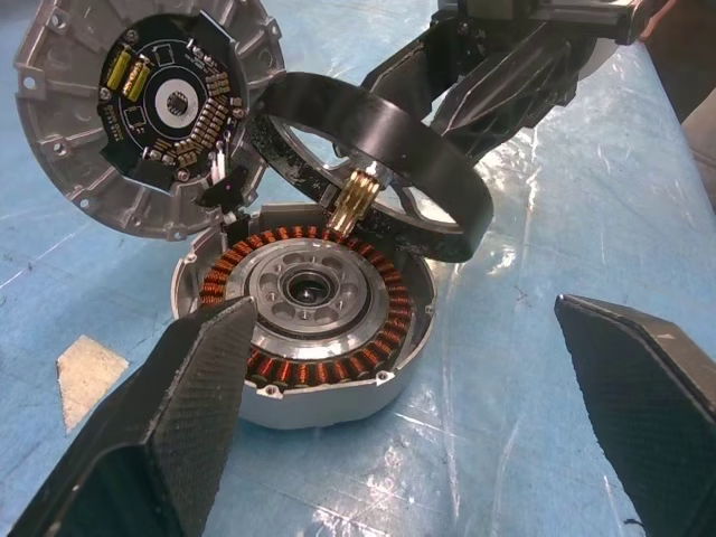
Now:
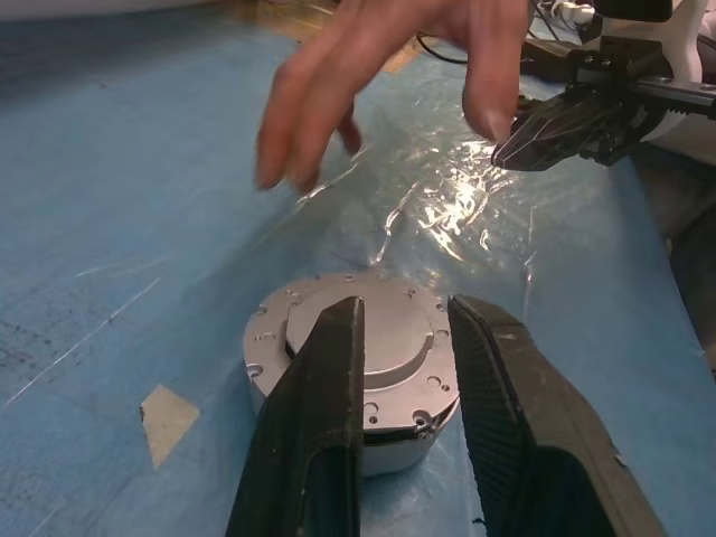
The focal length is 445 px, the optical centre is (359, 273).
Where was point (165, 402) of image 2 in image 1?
[87, 354]
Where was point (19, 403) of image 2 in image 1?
out of view
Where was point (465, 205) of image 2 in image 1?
hidden
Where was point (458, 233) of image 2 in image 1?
hidden
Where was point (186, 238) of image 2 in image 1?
hidden
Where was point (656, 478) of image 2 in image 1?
hidden
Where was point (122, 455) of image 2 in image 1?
[30, 418]
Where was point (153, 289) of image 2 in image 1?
[85, 230]
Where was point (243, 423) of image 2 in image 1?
hidden
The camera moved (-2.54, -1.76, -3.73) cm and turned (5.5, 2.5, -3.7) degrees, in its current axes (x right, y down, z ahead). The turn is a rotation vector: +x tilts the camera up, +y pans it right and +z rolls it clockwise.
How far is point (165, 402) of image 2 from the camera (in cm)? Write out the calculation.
Match in image 1: (87, 354)
Lens distortion: small
Without the rotation = (87, 354) rotated by (-5.5, -2.5, 3.7) degrees = (47, 383)
Disparity in x = 47 - 165 = -118 px
Pixels from centre = 47 - 359 = -312 px
Depth = (focal length * move right - pixels from centre * move ahead) / disparity = (445 * (-2.54) - (-312) * (-3.73)) / (-118) = (-1130.3 - 1163.76) / (-118) = -2294.06 / (-118) = 19.4 cm
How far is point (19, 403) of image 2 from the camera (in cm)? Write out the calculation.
Match in image 1: out of view, so can't triangulate
Depth ≈ 18.1 cm
